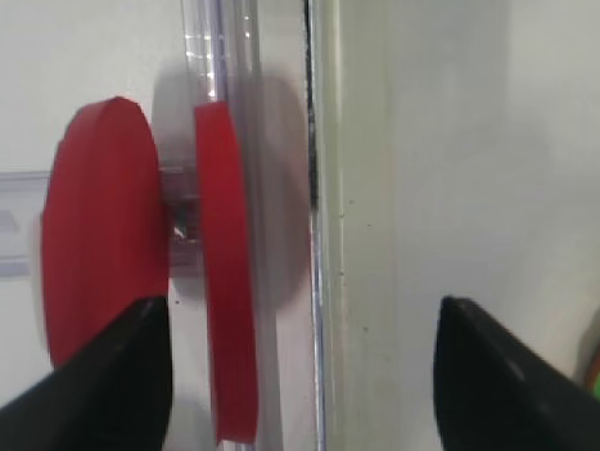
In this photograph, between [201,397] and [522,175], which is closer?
[522,175]

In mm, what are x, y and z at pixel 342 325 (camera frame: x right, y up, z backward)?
(14, -34, -218)

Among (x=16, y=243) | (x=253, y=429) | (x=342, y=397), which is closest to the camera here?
(x=253, y=429)

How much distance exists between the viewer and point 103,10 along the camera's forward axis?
18.4 cm

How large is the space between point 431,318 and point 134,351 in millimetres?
140

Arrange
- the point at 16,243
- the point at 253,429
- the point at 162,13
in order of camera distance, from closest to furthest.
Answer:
the point at 253,429 → the point at 162,13 → the point at 16,243

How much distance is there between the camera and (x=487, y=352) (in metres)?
0.095

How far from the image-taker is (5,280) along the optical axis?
0.210 m

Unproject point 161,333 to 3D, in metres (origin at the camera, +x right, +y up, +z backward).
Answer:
(-0.024, -0.019, -0.112)

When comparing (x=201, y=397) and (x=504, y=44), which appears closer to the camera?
(x=504, y=44)

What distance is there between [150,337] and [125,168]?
57mm

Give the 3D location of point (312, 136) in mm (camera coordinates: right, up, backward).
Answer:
(4, 28, -196)

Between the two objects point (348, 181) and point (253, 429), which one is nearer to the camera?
point (253, 429)

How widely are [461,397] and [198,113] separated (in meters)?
0.083

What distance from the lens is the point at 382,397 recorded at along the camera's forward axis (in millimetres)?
228

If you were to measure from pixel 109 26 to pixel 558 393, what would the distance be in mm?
158

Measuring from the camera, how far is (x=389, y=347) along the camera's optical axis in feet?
0.728

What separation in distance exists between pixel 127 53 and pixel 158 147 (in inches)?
1.19

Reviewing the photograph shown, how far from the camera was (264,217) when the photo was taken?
204mm

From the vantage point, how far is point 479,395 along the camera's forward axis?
0.097 metres

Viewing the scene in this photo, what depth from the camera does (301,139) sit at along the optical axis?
0.644 ft

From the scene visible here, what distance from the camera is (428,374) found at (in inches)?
8.88

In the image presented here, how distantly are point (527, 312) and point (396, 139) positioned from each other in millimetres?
76
